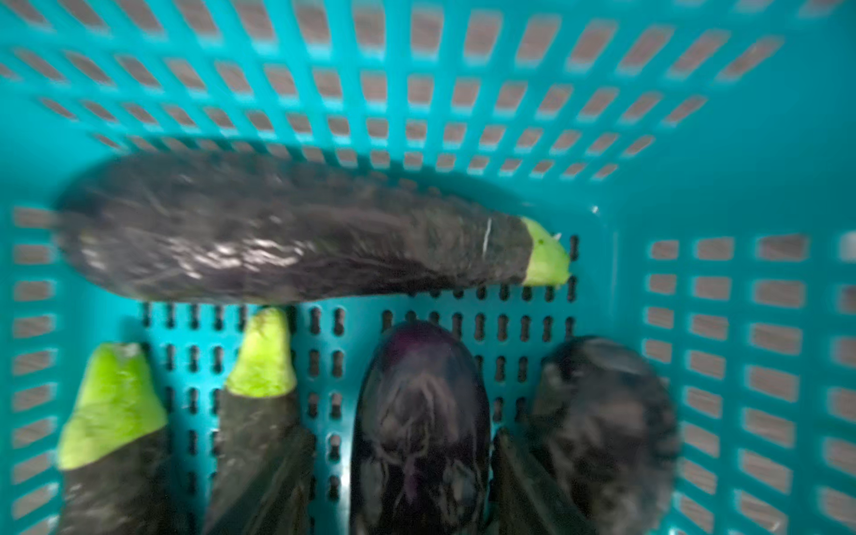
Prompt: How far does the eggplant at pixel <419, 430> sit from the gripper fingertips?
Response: 2.3 cm

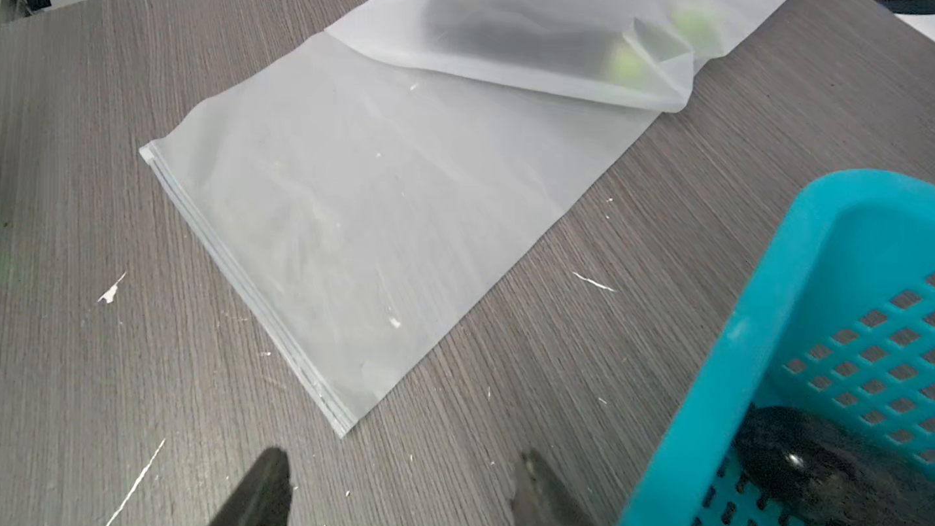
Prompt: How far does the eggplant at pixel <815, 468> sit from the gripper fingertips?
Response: 17.5 cm

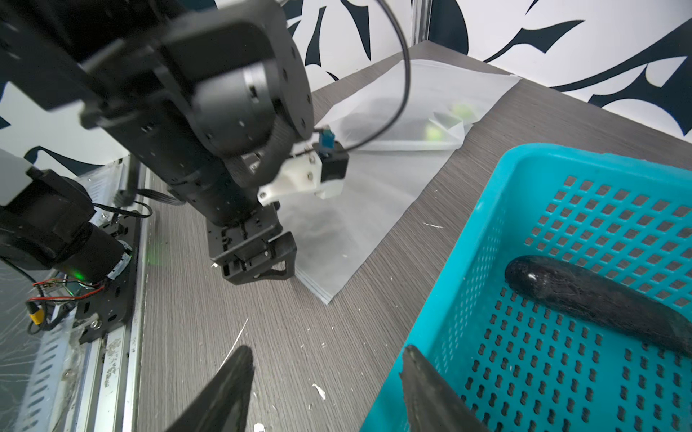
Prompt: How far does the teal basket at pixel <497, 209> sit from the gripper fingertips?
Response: 17.1 cm

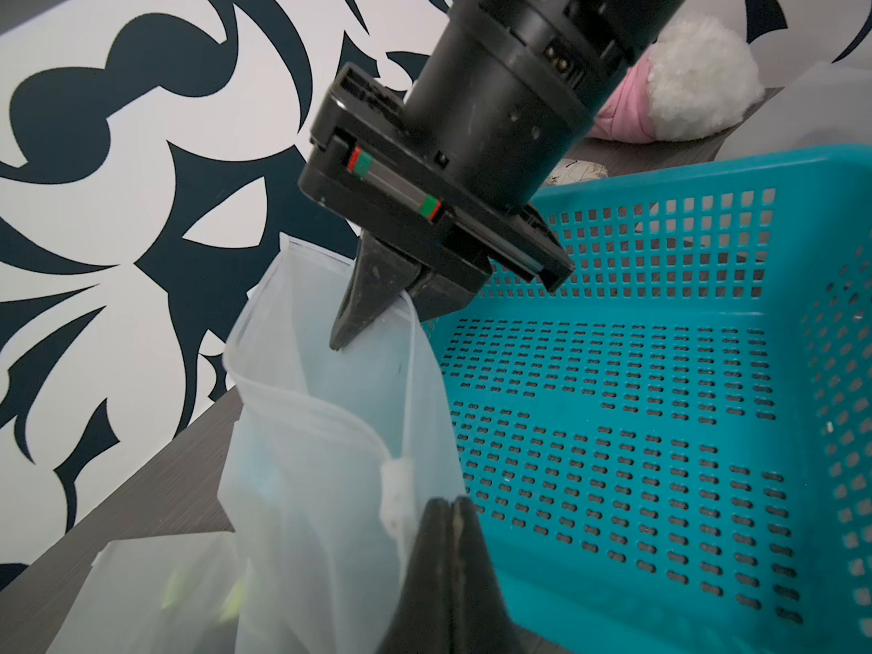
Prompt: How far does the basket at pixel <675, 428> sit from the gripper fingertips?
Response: 21.8 cm

